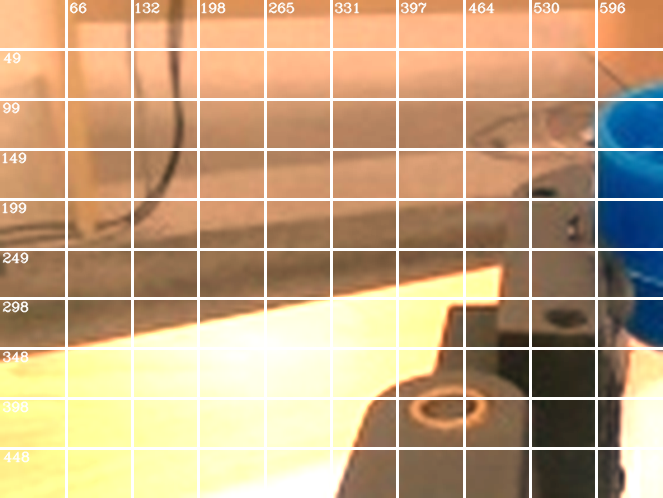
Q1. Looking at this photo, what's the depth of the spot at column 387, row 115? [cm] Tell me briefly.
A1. Somewhere near 200 cm.

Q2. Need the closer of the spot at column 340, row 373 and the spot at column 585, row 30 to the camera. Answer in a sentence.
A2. It's the spot at column 340, row 373.

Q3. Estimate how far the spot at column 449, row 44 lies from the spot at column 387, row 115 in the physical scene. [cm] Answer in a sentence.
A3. I'd say 40 cm.

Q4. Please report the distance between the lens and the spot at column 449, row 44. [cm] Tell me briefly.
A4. 231 cm, roughly.

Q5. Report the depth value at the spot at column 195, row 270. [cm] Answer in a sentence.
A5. It's roughly 156 cm from the lens.

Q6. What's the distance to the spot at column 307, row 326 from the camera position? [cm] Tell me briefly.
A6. About 42 cm from the camera.

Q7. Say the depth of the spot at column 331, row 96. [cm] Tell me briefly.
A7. 206 cm, roughly.

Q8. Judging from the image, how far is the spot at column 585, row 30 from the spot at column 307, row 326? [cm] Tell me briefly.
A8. Straight line: 202 cm.

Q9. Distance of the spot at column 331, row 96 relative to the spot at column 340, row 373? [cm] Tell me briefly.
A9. ~171 cm

